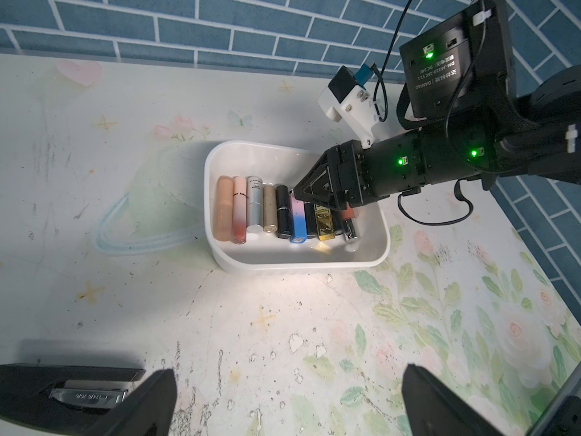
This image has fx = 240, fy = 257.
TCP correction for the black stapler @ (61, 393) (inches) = left 7.4 and down 4.4
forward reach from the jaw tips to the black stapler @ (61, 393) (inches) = 2.4
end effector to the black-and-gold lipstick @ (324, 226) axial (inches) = 9.8
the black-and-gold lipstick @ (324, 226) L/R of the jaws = right
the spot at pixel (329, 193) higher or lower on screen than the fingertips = higher
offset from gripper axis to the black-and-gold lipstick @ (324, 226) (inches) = right 2.0 and down 2.3
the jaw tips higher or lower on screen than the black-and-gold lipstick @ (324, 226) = lower
